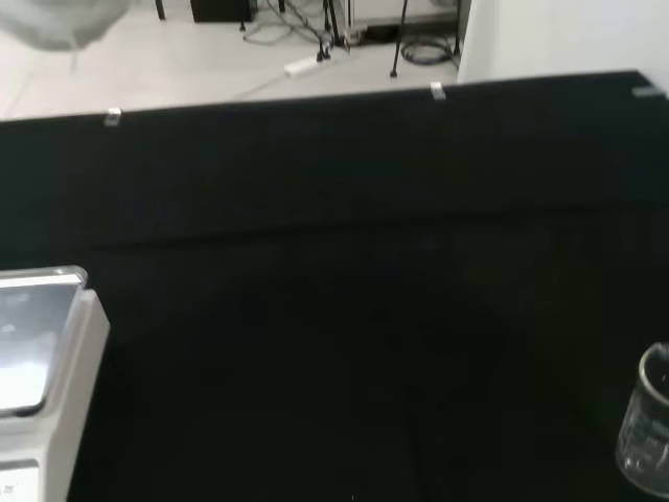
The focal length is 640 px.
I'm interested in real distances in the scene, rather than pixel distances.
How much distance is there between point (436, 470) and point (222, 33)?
3.124m

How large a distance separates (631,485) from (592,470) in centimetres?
3.0

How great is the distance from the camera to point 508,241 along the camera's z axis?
72.7cm

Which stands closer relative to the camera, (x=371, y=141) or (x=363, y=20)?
(x=371, y=141)

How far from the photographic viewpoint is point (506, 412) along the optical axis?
1.803 ft

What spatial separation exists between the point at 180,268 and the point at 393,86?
224.2cm

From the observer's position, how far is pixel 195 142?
914 mm

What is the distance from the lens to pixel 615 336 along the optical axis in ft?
2.009

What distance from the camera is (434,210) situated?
2.539 feet

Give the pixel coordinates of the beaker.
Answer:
[646,435]

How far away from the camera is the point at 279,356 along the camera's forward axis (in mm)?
606

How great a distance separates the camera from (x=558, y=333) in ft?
2.027

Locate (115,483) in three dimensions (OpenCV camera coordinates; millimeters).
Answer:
(-176, 184, 511)

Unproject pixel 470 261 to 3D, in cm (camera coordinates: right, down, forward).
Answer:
(14.6, 1.1, 70.0)

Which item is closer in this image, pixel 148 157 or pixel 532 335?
pixel 532 335

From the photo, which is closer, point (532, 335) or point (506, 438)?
point (506, 438)

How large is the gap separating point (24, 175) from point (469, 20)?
1.410m

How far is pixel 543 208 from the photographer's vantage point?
77.1 cm
